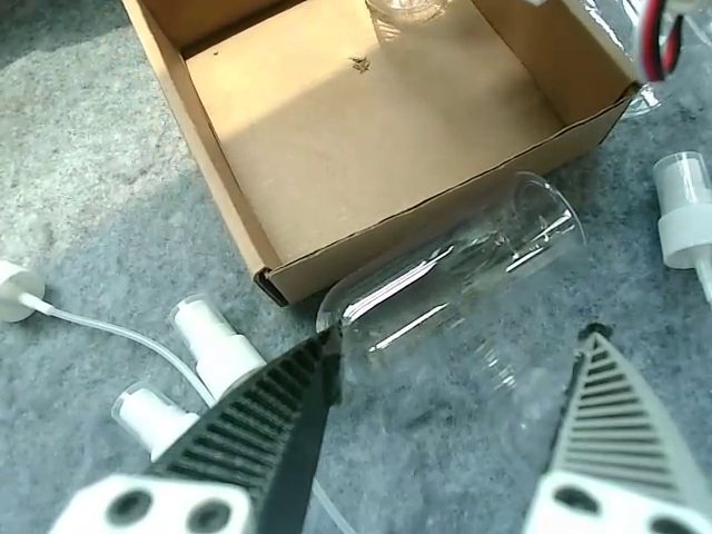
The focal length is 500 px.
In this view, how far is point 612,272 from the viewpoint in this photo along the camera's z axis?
0.20 meters

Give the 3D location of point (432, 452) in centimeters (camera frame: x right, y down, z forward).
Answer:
(2.8, 6.8, 18.4)

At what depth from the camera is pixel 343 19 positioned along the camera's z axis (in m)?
0.25

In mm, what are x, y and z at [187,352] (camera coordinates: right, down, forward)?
(-69, 35, 206)

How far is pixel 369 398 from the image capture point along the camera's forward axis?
0.19m

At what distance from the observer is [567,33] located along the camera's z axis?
19.2 cm

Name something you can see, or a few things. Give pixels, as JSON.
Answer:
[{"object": "clear bottle", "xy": [456, 279]}]

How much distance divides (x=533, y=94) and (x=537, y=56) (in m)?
0.02

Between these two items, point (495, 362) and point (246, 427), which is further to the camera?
point (495, 362)

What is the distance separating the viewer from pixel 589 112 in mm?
203

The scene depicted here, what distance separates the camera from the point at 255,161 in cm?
23.0

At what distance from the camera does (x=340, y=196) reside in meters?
0.22

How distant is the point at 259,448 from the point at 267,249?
0.366ft

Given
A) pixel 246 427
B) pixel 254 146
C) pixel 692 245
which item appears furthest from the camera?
pixel 254 146

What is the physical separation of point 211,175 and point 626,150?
17.1 cm

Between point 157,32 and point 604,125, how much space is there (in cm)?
19.3

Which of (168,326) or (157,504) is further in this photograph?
(168,326)

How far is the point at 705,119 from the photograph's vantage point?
21.5 cm
